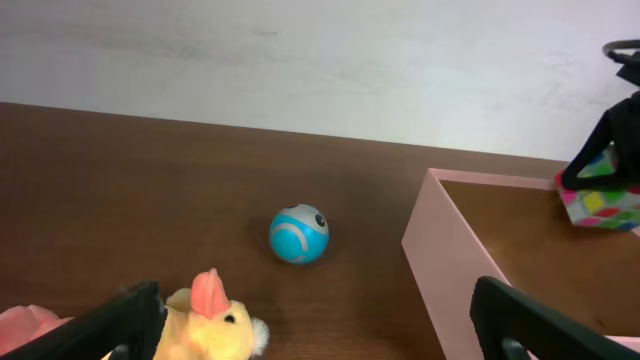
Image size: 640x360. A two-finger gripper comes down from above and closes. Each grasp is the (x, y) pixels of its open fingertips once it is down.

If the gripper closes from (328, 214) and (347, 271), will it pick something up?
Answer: No

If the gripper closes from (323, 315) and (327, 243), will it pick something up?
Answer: No

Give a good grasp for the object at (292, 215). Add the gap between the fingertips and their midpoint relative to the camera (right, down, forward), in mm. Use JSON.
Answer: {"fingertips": [[259, 240], [337, 241]], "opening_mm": 76, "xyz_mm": [-22, 58, 315]}

